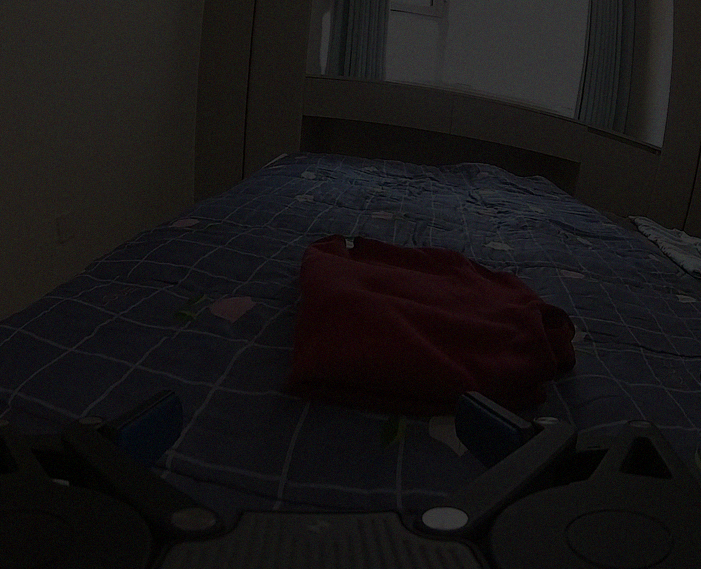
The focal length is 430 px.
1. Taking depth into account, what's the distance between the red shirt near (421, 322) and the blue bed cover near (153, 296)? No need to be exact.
approximately 267 millimetres
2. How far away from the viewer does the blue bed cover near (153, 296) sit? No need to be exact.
approximately 407 millimetres
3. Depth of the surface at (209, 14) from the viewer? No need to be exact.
approximately 1740 millimetres
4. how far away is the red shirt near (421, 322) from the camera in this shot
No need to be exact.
approximately 330 millimetres
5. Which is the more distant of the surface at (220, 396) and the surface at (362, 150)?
the surface at (362, 150)
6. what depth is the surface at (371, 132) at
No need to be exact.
approximately 2147 millimetres
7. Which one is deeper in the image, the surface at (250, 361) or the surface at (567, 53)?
the surface at (567, 53)
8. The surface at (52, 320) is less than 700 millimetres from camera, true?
yes
